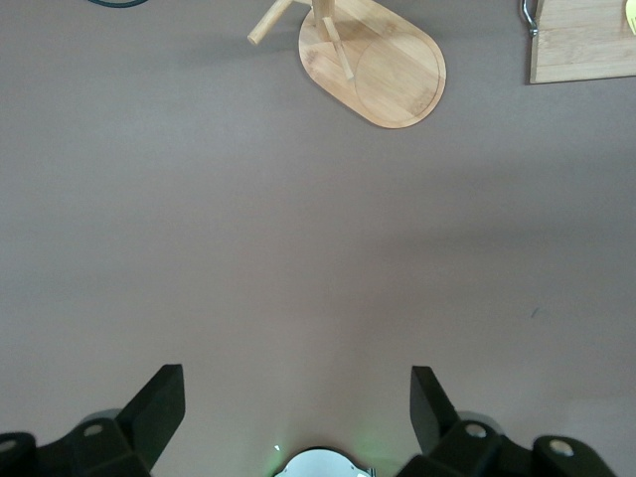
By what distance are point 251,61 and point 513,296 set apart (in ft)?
1.808

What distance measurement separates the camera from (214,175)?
0.598 metres

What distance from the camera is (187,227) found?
2.035 feet

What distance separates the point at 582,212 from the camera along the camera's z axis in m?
0.593

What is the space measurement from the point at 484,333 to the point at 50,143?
30.13 inches

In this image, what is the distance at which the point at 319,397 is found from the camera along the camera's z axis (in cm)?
69.4

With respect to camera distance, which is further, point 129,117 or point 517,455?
point 129,117

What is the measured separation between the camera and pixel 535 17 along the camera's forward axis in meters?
0.523

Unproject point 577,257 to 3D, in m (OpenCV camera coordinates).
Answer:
(0.411, 0.024, 0.612)

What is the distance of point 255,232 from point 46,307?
0.399 m

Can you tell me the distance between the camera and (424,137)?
57.3 cm

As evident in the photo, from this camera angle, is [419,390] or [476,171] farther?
[476,171]

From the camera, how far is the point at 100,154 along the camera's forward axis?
0.595 m

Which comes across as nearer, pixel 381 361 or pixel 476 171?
pixel 476 171

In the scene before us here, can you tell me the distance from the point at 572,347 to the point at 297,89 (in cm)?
62.1

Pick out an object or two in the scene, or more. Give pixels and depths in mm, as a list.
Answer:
- rack [374,59]: 539 mm

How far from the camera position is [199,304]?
654mm

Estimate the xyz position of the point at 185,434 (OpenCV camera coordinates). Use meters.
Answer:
(-0.258, 0.364, 0.725)
